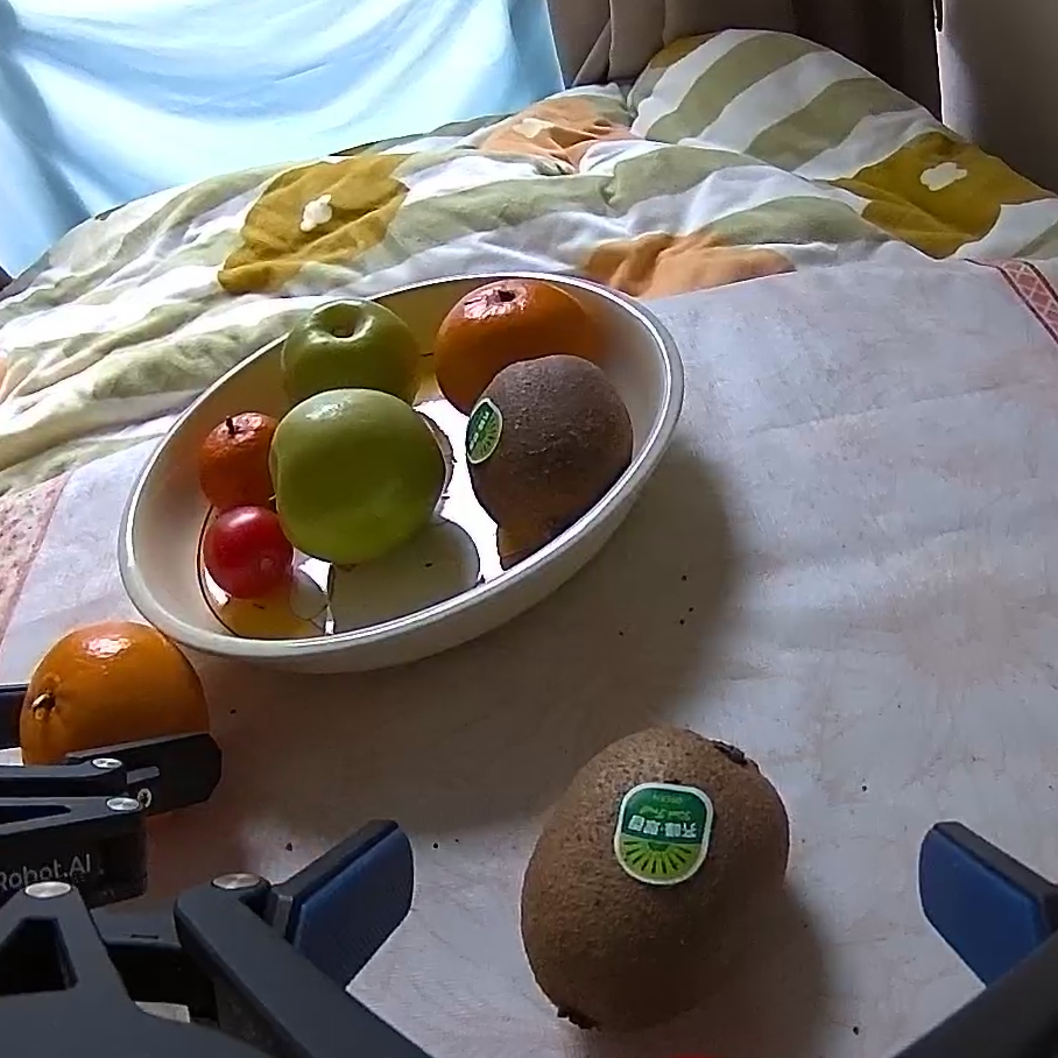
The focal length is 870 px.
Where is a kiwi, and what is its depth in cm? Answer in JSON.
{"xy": [636, 928], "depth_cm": 15.4}
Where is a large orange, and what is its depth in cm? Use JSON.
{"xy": [106, 685], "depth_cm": 19.3}
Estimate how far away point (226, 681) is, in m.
0.250
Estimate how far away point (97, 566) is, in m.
0.301
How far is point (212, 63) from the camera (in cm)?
111.2
